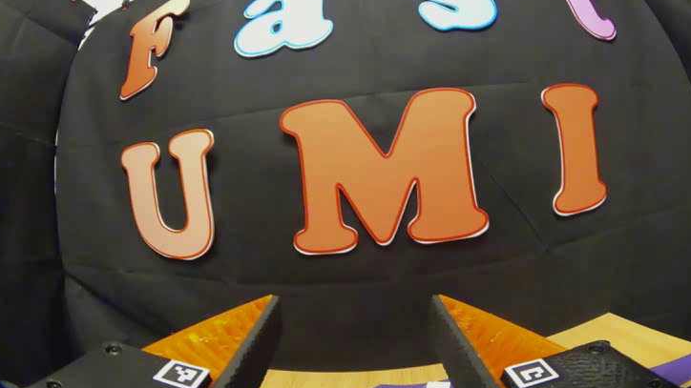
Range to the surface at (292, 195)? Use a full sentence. Seen from the camera, the surface at (292, 195) lies at a depth of 61.4cm.
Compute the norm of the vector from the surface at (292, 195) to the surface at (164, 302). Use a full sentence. Going straight from the surface at (292, 195) to the surface at (164, 302) covers 51.9cm.
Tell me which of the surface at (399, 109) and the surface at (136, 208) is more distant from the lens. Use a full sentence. Between the surface at (136, 208) and the surface at (399, 109), the one that lies farther from the camera is the surface at (136, 208).
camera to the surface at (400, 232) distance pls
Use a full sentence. The z-distance from the camera to the surface at (400, 232) is 60.2cm.
